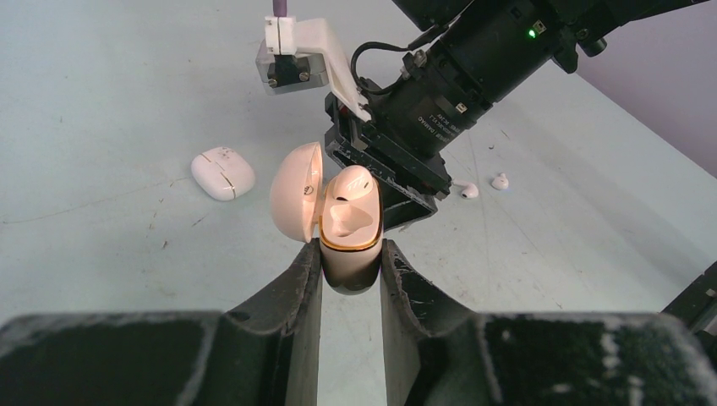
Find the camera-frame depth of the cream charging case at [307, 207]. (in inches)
4.7 inches

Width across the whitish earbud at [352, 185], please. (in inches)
0.6 inches

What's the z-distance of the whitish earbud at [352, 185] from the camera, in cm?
13.8 centimeters

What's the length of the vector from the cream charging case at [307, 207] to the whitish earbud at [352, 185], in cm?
2.5 centimeters

